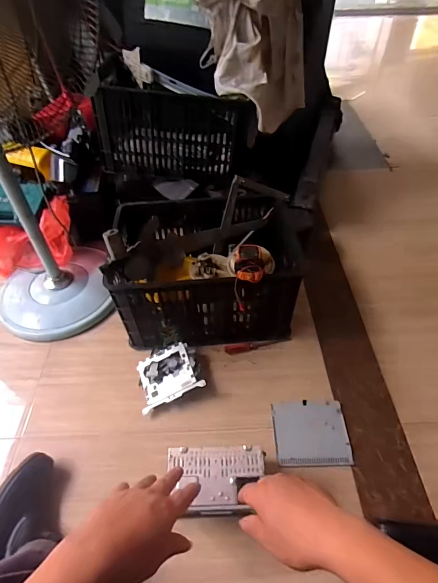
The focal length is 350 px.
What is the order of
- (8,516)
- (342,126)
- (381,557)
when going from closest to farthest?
(381,557) < (8,516) < (342,126)

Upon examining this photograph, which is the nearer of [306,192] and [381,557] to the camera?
[381,557]

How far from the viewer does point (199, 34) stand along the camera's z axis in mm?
1115

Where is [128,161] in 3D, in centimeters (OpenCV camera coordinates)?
(-31.7, -45.4, 122.4)

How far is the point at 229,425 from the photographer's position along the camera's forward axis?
0.880m

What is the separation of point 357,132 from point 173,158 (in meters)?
1.204

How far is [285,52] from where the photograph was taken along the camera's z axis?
1.130 meters

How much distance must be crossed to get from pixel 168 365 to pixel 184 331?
0.348 ft

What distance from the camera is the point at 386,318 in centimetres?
128.9

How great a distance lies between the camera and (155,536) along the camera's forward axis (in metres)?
0.360

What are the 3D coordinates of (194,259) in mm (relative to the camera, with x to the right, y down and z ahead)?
(-64, -84, 933)

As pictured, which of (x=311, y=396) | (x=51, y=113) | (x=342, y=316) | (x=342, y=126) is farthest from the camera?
(x=342, y=126)

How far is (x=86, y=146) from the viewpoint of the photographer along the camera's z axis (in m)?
1.321

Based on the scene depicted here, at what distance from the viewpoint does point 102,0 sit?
1488 mm

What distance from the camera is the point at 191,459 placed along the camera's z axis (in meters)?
0.652

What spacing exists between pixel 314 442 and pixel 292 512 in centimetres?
55.3

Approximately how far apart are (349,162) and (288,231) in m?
0.960

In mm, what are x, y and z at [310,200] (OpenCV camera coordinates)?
(345, -346, 1322)

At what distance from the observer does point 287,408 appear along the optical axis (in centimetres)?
90.8

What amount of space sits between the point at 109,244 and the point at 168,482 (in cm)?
56.2

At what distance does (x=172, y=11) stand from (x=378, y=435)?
1.372 meters

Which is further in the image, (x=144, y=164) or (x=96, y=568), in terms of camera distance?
(x=144, y=164)

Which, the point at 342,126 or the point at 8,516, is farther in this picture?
the point at 342,126
